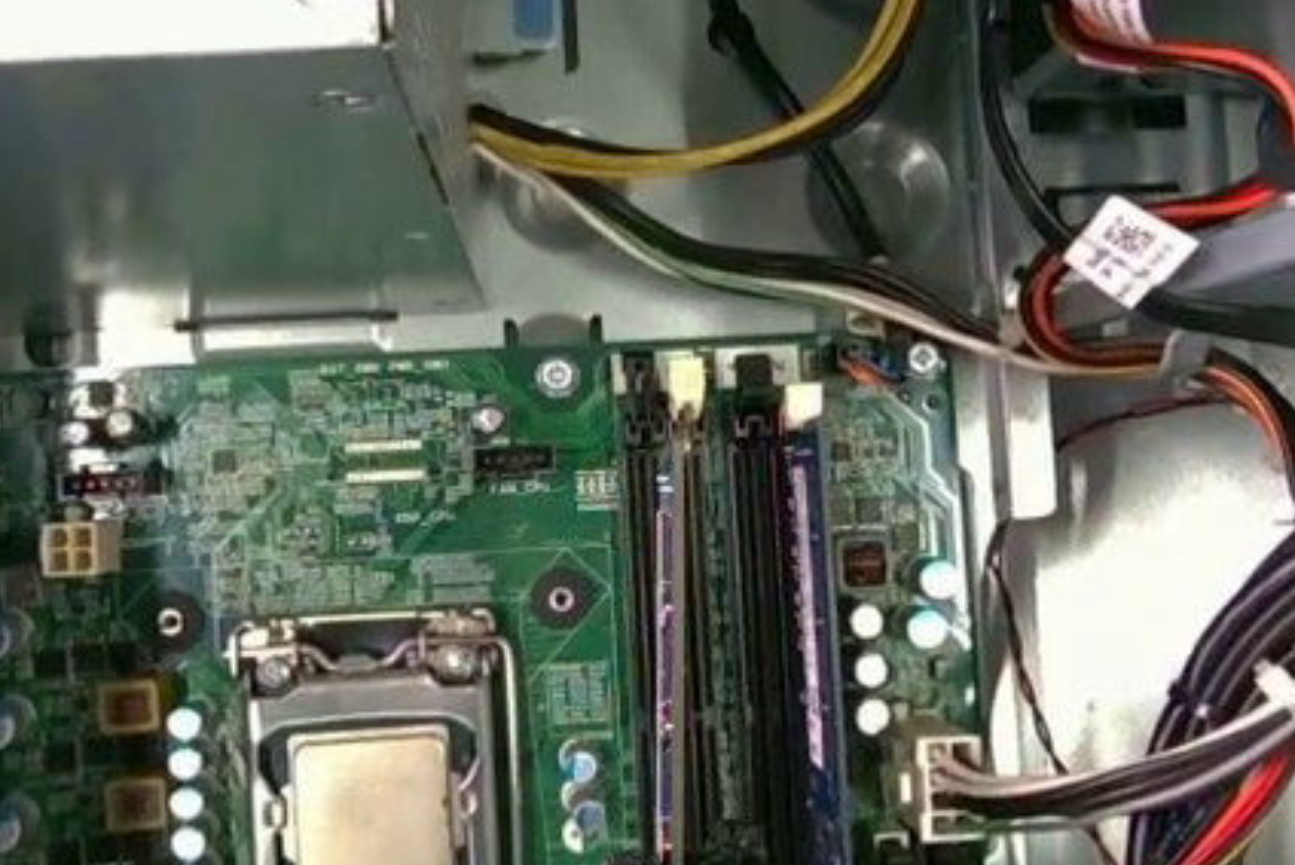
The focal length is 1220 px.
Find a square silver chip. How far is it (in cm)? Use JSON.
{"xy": [371, 839], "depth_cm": 22.7}
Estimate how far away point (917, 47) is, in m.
0.257
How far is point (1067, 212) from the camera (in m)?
0.250
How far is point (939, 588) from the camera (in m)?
0.232
